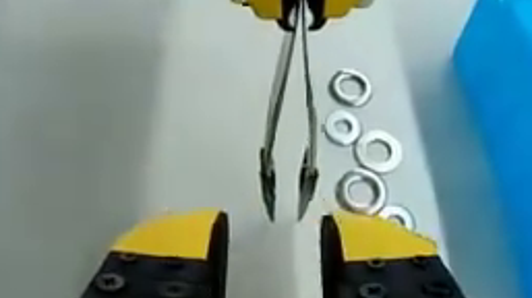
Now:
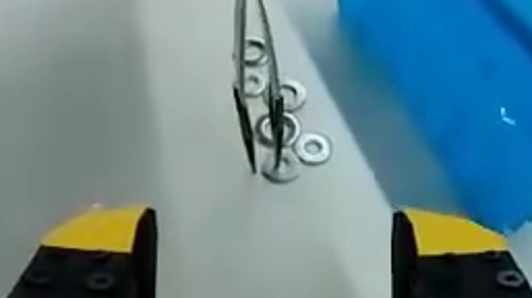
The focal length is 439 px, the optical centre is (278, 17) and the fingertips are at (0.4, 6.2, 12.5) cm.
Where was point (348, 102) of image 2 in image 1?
[443, 177]
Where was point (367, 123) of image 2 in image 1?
[456, 207]
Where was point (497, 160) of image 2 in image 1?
out of view
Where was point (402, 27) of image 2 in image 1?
[514, 101]
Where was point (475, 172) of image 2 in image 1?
out of view
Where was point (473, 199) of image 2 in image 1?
out of view
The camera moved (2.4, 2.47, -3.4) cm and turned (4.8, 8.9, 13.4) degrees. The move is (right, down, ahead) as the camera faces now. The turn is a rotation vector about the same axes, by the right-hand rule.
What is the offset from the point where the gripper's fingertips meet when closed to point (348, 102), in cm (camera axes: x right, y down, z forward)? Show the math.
In image 1: (443, 177)
Lens distortion: too large to triangulate
Estimated depth: about 20.0 cm
Right of the camera = (x - centre x) * depth / focal length = (348 - 278) * 20.0 / 439 = 3.2 cm
Down from the camera = (y - centre y) * depth / focal length = (102 - 17) * 20.0 / 439 = 3.9 cm
Offset = (right, down, depth) - fingertips = (3.2, 3.9, 20.0) - (0.4, 6.2, 12.5) = (2.8, -2.3, 7.5) cm
Between the fingers? no
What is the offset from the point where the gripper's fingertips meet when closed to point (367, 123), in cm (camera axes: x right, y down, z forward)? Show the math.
In image 1: (456, 207)
Lens distortion: too large to triangulate
Estimated depth: about 19.0 cm
Right of the camera: about 4.0 cm
Down from the camera: about 4.7 cm
Offset = (right, down, depth) - fingertips = (4.0, 4.7, 19.0) - (0.4, 6.2, 12.5) = (3.6, -1.5, 6.5) cm
Between the fingers? no
